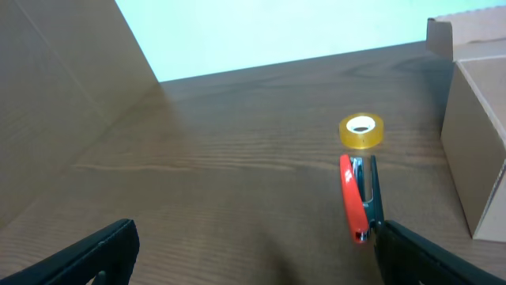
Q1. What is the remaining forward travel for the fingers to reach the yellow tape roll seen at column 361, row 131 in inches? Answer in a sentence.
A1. The along-axis distance from the fingertips to the yellow tape roll seen at column 361, row 131 works out to 9.6 inches.

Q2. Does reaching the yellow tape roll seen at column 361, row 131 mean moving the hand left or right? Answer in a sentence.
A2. From the hand's current position, the yellow tape roll seen at column 361, row 131 is to the right.

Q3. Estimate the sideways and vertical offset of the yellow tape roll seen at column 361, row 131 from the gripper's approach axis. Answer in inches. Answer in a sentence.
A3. To line the gripper up with the yellow tape roll seen at column 361, row 131 in its own frame, it should move 5.7 inches to the right and 2.5 inches down.

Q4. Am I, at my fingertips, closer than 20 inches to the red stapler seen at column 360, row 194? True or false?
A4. true

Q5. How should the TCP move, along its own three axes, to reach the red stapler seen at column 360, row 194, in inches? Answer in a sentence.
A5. In the end effector's own frame, reaching the red stapler seen at column 360, row 194 takes a move of 4.2 inches to the right, 3.5 inches down and 5.5 inches forward.

